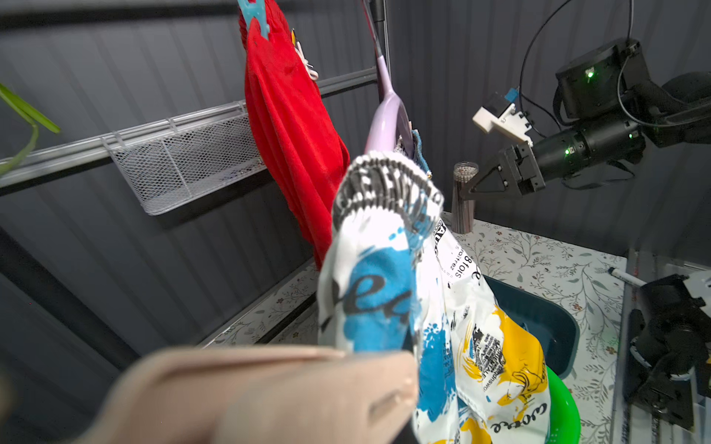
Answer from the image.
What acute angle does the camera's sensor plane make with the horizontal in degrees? 58°.
